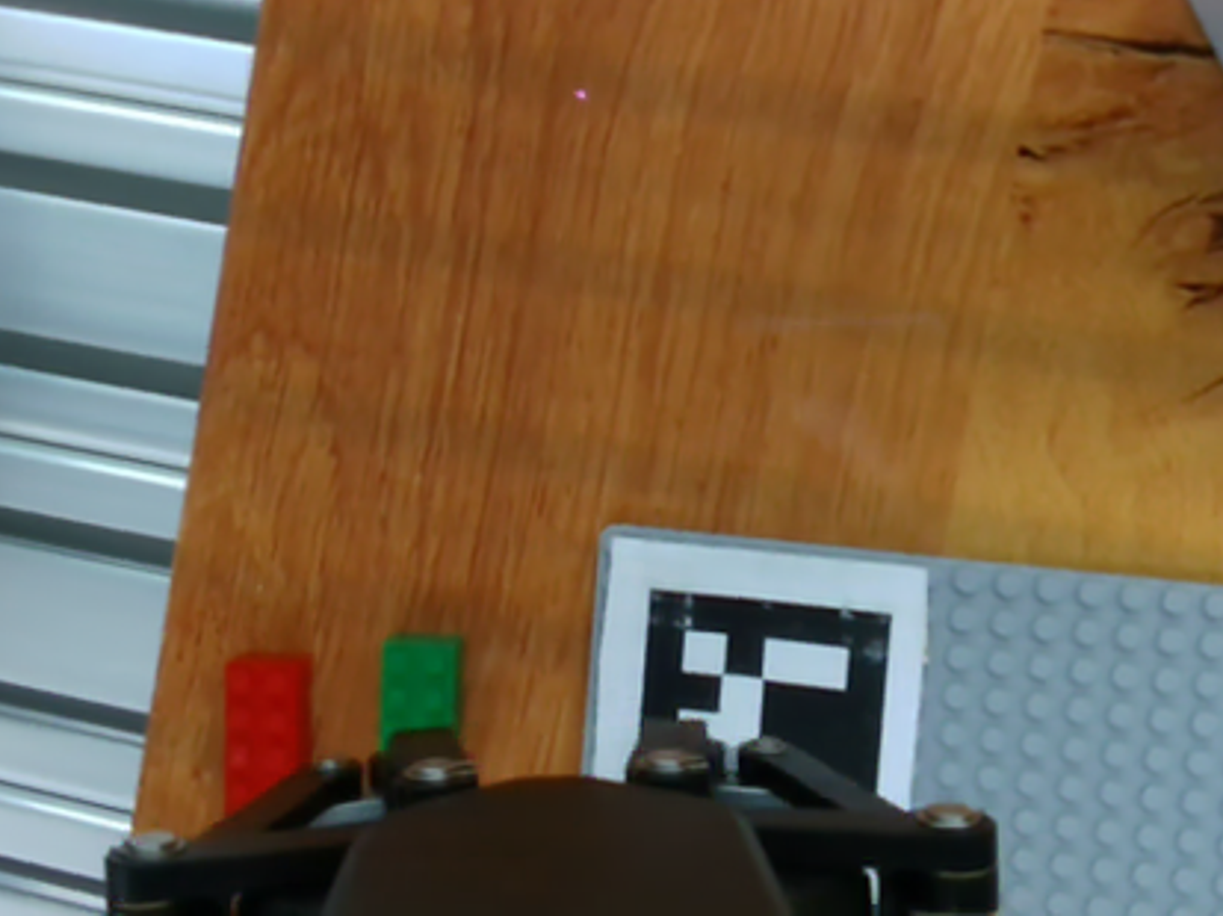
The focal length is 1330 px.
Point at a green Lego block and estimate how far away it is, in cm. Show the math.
Pixel: (420, 689)
Edge pixels: (382, 692), (459, 692)
Size in pixels = 459 - 382 = 77 px
True size ≈ 1.6 cm
Depth = focal length * true size / size in pixels = 1330 * 1.6 / 77 = 27.6 cm
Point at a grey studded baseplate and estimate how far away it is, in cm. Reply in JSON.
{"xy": [1215, 743], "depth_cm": 26.9}
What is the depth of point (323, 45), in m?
0.290
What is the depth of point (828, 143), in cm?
27.6
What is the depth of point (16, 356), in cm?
30.4
